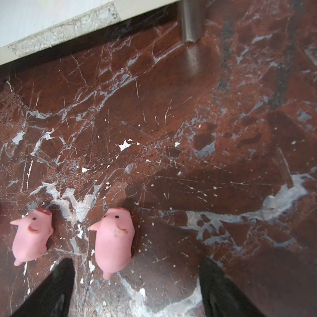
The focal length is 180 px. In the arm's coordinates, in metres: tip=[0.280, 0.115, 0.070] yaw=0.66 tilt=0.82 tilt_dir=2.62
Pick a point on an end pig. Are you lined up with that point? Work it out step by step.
End pig: pixel (113, 240)
Where the gripper would land if lowered straight down: (161, 248)
Error right in the image ≈ -0.031 m
Error up in the image ≈ 0.007 m
Image right, in the arm's axes = (cos(yaw), sin(yaw)) = (cos(0.66), sin(0.66)) = (0.790, 0.613)
Image up, in the arm's axes = (-sin(yaw), cos(yaw)) = (-0.613, 0.790)
Move = error right × image right + error up × image up = -0.031 × (0.790, 0.613) + 0.007 × (-0.613, 0.790) = (-0.029, -0.013) m
Goal = tip + move = (0.280, 0.115) + (-0.029, -0.013) = (0.251, 0.102) m
Length of the move = √((-0.029)² + (-0.013)²) = 0.032 m
Lined up (within 0.02 m)? 0.032 ≥ 0.02, so no
